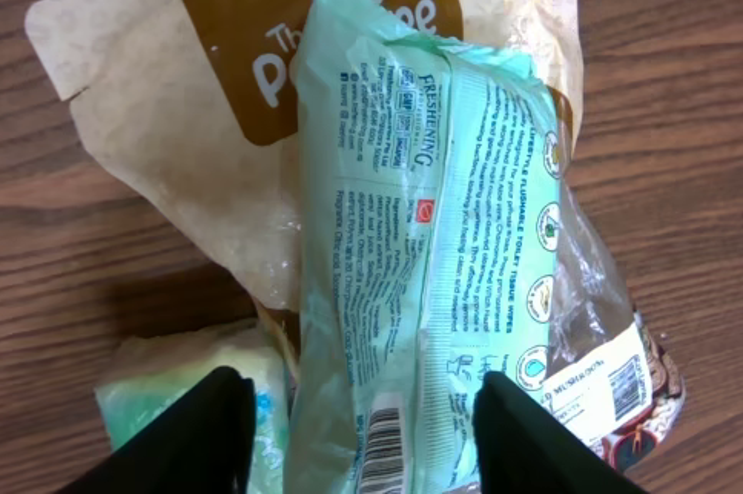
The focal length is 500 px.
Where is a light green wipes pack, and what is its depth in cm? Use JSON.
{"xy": [429, 123], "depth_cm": 10.8}
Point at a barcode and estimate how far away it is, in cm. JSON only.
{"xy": [627, 378], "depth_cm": 16.5}
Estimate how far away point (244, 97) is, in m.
0.128
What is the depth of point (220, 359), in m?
0.143
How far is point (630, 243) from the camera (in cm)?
19.2
